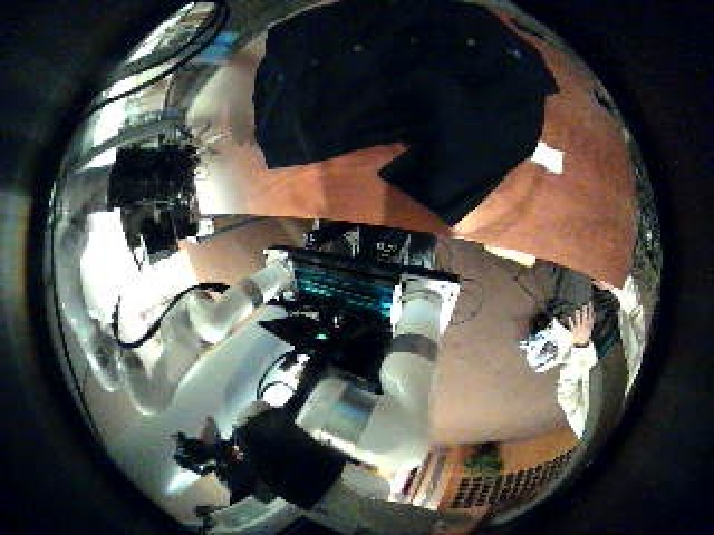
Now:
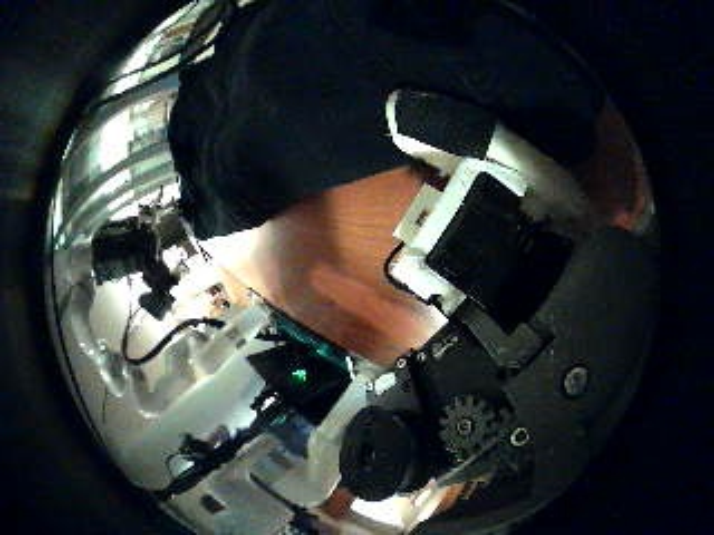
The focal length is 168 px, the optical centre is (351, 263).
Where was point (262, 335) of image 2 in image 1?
[275, 301]
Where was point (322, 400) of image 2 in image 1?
[357, 355]
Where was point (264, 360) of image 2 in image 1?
[279, 326]
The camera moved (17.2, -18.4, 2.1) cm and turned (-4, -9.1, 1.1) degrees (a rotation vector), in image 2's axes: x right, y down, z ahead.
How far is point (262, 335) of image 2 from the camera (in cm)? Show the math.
Same point in image 1: (275, 301)
Lens distortion: too large to triangulate
Depth by eye: about 57.1 cm
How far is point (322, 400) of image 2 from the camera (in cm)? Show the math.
Same point in image 1: (357, 355)
Lens distortion: too large to triangulate
Depth by eye: about 40.3 cm
